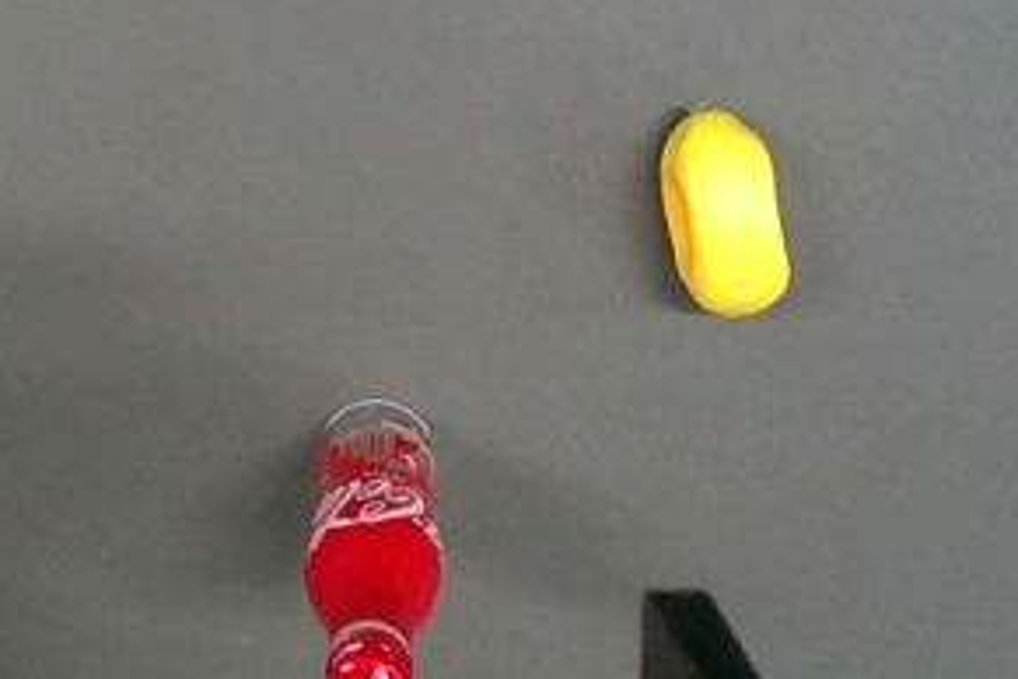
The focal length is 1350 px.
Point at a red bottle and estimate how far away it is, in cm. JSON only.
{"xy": [372, 554], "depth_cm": 48.2}
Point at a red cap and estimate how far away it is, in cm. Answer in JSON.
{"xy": [372, 659], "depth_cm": 43.1}
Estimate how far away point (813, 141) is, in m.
0.57
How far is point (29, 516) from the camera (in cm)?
62.5
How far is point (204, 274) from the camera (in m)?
0.60
